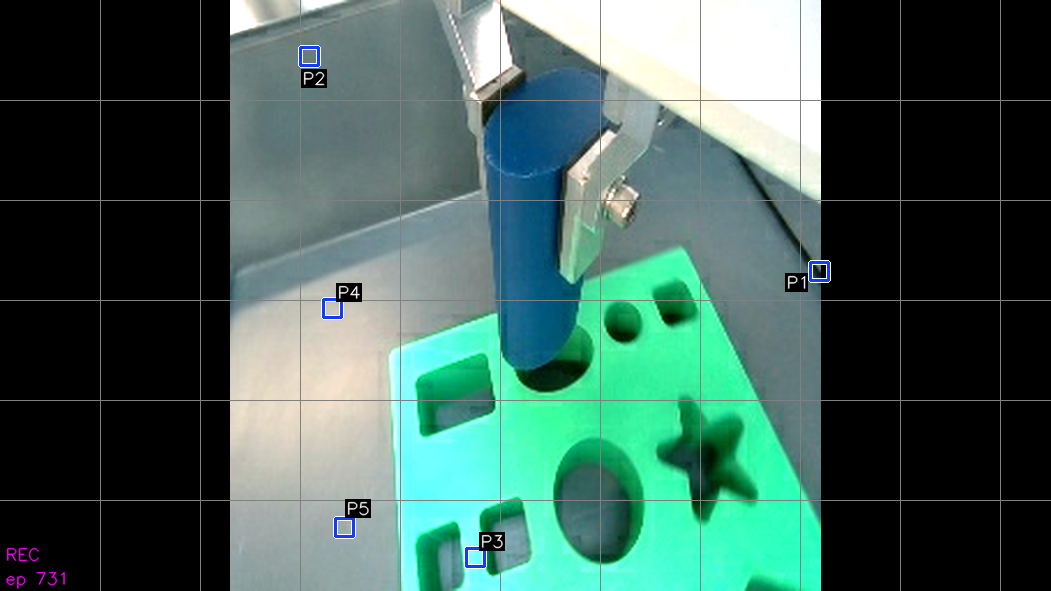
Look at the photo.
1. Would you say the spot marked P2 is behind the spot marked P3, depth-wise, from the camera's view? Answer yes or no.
yes
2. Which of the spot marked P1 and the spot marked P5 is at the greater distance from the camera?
the spot marked P1
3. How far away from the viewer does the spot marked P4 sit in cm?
It's 34.4cm away.
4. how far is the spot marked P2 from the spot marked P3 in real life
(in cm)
About 30.9cm, straight-line.
